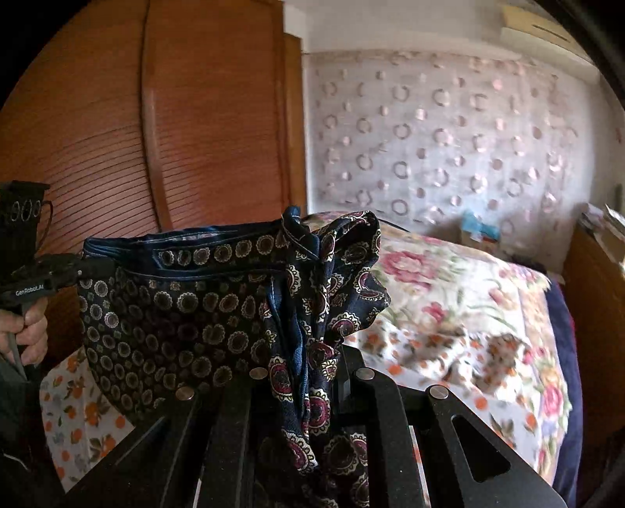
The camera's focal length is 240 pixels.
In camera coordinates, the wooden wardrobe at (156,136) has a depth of 2.1 ft.
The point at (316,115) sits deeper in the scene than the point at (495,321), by 4.2 ft.
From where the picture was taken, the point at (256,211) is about 3.9 ft away.
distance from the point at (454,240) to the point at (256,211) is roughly 5.0 ft
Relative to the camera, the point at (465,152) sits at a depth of 4.6 ft.
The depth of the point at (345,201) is 7.2 ft.
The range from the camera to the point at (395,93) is 4.8 ft.
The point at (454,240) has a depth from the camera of 5.7 ft.
